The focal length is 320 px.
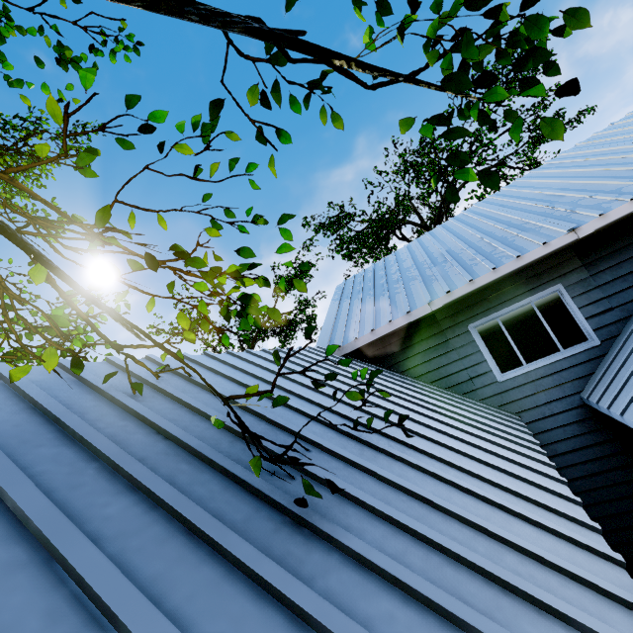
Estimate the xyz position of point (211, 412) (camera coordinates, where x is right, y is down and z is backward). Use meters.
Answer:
(-0.95, 0.87, -2.84)

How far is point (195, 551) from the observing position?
150 cm

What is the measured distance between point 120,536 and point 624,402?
6450mm

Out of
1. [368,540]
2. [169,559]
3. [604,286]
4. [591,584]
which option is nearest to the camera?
[169,559]

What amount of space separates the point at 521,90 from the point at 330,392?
12.7 feet

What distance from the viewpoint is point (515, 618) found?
5.36 feet

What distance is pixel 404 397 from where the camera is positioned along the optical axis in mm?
5469

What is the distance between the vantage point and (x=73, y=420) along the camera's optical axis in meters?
2.15

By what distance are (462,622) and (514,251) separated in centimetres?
688

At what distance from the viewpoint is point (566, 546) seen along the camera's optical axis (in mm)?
2422

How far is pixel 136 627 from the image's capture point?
109 cm

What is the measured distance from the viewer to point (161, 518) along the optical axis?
1.63 meters

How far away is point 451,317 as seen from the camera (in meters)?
7.53

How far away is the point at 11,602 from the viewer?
43.4 inches

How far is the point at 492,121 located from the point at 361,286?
9.27m

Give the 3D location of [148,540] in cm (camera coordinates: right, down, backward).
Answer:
(-79, 105, -149)

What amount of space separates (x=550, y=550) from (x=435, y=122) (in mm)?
3118

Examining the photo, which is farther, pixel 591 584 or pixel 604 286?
pixel 604 286

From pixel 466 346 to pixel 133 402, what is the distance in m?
6.88

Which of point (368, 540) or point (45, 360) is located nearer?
point (368, 540)

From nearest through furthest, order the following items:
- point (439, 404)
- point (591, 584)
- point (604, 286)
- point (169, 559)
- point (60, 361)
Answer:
point (169, 559) < point (591, 584) < point (60, 361) < point (439, 404) < point (604, 286)

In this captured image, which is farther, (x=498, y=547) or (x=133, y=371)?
(x=133, y=371)

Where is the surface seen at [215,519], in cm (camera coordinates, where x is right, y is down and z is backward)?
(-53, 106, -165)
